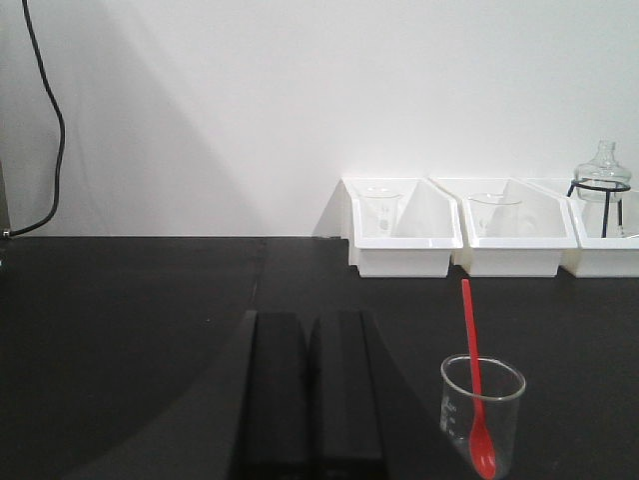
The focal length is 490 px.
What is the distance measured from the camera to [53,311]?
0.601m

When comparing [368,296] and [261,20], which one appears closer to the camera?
[368,296]

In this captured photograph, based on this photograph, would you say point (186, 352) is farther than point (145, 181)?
No

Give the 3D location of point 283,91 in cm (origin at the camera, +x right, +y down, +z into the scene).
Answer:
(-4.3, -21.6, 84.1)

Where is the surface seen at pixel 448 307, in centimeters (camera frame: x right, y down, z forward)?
(17.7, 11.2, 62.3)

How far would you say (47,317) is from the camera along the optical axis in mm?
586

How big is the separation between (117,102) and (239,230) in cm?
29.9

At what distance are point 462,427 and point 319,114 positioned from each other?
610mm

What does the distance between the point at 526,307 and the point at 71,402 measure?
1.708ft

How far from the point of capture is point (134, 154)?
857 mm

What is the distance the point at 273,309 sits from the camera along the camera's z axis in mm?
612

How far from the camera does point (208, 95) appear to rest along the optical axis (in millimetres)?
838

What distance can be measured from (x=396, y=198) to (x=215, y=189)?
0.321 metres

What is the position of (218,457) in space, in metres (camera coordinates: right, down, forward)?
(-0.012, 0.032, 0.066)

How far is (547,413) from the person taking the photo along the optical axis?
42.5 cm

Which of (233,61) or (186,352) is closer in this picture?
(186,352)

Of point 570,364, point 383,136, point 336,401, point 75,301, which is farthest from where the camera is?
point 383,136

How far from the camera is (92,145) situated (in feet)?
2.789

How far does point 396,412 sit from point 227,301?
0.570 metres

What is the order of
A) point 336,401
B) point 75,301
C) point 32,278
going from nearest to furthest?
point 336,401, point 75,301, point 32,278

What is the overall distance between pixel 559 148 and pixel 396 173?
291 mm

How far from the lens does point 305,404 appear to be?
0.279 feet

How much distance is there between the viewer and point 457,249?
74.4cm
